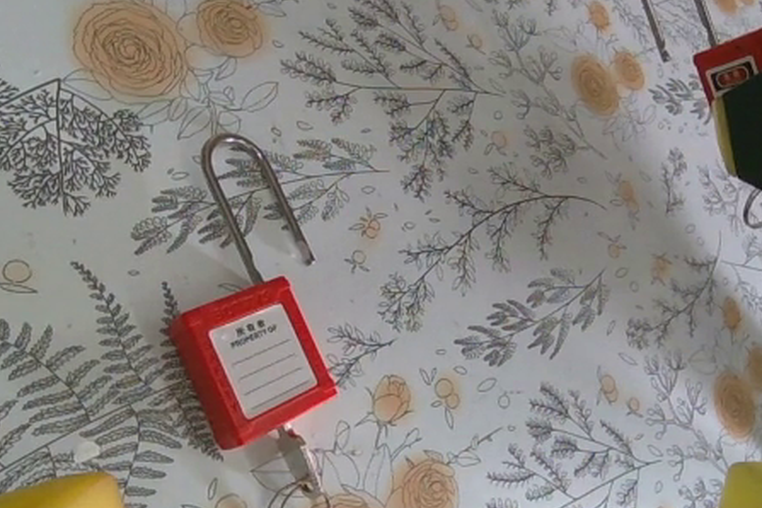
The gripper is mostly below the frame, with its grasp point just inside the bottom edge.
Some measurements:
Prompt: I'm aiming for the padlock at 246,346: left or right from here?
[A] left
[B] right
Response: [A] left

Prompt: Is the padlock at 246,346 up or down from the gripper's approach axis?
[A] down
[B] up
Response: [A] down

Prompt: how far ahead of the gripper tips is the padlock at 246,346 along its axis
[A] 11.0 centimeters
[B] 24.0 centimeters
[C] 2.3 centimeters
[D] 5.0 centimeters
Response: [A] 11.0 centimeters

